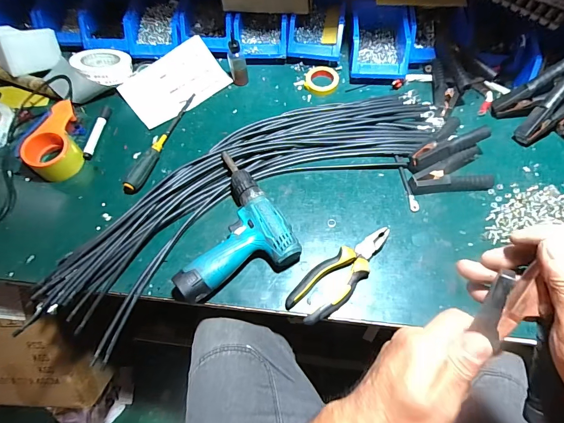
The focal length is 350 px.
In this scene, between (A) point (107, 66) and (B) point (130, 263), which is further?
(A) point (107, 66)

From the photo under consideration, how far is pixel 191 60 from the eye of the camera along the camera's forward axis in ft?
2.525

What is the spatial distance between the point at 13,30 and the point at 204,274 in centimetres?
71.4

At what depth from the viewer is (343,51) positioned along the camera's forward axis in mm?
767

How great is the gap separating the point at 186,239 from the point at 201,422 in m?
0.277

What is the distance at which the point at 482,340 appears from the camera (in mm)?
259

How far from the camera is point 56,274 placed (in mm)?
555

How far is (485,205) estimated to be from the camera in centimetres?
59.7

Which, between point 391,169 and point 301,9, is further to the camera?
point 301,9

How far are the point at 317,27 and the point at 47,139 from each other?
0.615m

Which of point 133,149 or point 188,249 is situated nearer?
point 188,249

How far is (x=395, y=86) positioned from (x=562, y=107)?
30.3 cm

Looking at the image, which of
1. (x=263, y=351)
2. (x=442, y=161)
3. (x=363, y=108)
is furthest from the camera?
(x=363, y=108)

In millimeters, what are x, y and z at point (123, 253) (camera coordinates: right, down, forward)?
(-264, 71, 577)

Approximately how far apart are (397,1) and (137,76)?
594 mm

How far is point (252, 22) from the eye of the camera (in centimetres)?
80.9

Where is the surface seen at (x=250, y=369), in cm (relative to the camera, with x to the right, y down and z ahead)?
(-4.7, 23.4, 51.1)

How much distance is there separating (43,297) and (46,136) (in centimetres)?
31.5

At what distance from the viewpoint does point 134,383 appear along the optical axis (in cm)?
112.9

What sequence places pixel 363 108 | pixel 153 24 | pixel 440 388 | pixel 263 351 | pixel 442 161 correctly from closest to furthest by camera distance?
pixel 440 388, pixel 263 351, pixel 442 161, pixel 363 108, pixel 153 24

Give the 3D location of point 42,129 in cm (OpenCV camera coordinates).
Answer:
(-44.3, -15.0, 63.7)

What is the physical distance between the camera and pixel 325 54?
0.746 metres

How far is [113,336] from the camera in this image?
526 mm
